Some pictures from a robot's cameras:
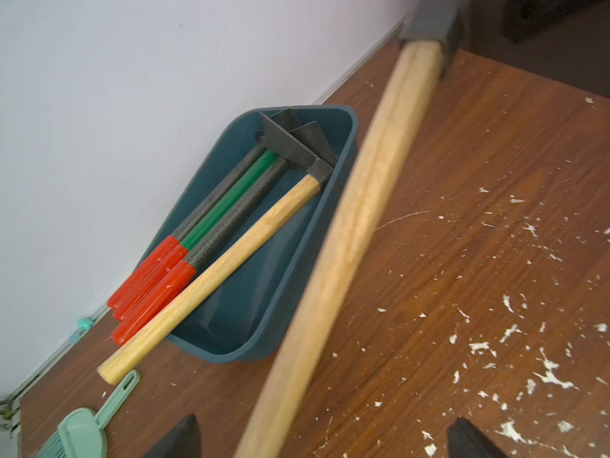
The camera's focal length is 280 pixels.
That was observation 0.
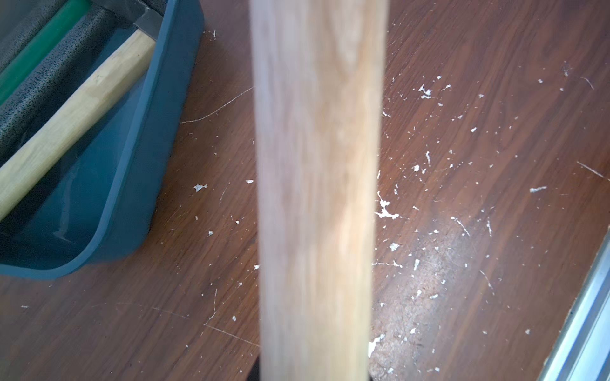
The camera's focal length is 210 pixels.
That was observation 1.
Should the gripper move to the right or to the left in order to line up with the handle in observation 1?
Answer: left
